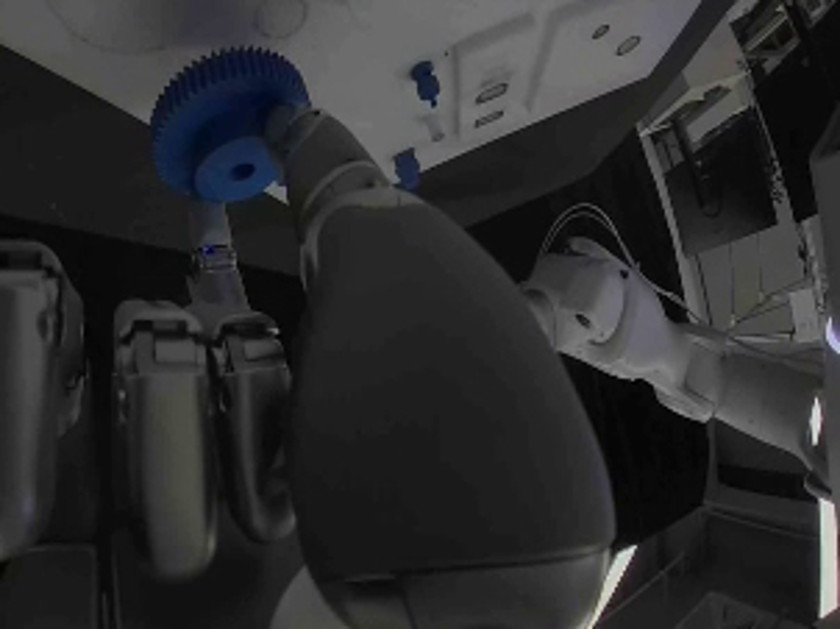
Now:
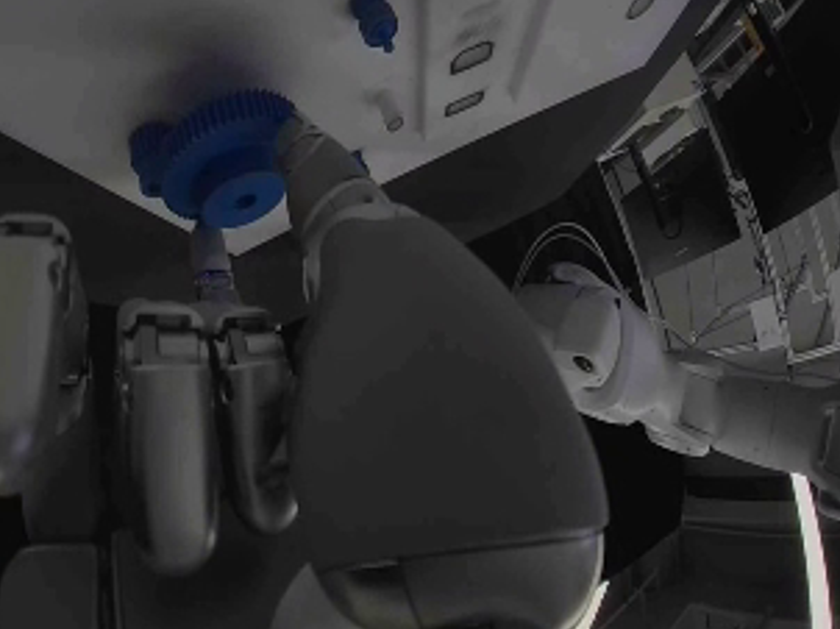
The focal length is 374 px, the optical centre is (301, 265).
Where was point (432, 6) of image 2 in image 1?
[462, 72]
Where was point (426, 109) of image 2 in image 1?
[460, 124]
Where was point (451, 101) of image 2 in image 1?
[479, 118]
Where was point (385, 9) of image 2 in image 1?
[432, 80]
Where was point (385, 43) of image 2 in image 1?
[432, 99]
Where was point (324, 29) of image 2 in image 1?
[393, 86]
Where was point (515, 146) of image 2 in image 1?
[537, 139]
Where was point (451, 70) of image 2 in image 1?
[477, 102]
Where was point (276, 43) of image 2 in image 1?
[363, 95]
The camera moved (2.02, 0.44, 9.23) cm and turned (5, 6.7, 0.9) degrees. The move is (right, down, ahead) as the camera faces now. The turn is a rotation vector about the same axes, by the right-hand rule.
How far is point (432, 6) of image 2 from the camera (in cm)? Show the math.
In image 1: (462, 72)
Lens distortion: too large to triangulate
Estimated depth ~ 12.7 cm
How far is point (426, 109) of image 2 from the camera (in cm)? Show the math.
In image 1: (460, 124)
Lens distortion: too large to triangulate
Estimated depth ~ 19.2 cm
